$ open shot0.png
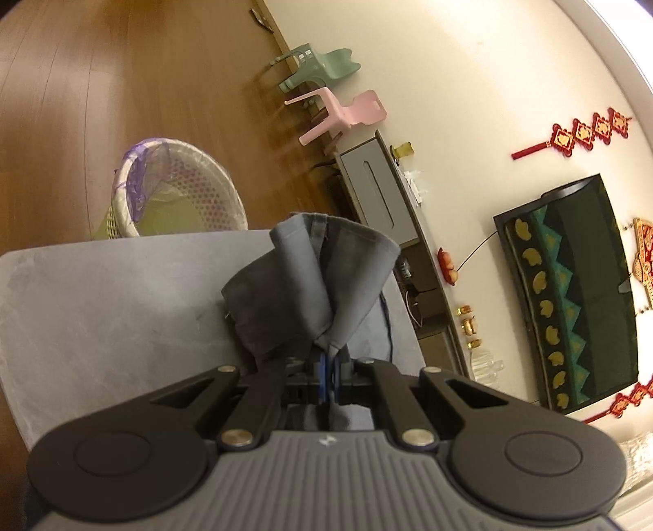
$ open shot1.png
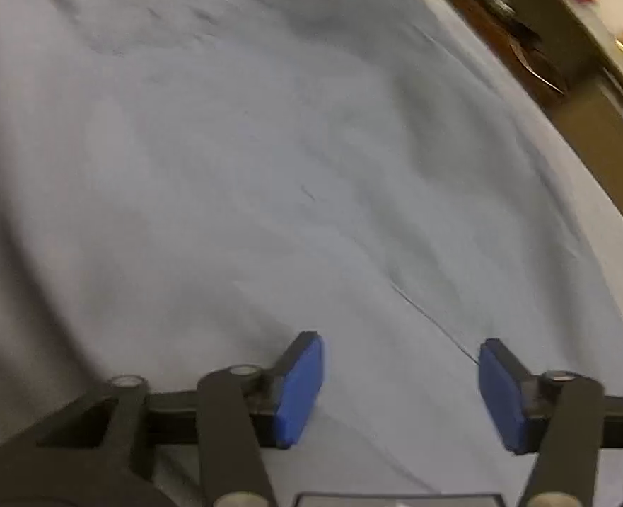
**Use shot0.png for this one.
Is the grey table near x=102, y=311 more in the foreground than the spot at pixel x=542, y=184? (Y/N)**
Y.

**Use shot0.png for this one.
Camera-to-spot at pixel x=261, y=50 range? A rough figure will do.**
1.6 m.

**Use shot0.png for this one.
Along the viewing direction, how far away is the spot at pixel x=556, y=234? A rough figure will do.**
1.4 m.

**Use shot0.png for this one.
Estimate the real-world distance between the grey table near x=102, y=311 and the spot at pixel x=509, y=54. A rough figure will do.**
2.4 m.

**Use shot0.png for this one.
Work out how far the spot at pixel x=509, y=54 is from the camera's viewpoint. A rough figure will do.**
1.4 m.

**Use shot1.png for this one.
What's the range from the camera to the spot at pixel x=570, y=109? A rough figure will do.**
1.3 m.

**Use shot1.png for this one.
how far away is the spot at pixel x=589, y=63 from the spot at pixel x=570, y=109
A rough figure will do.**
0.2 m.

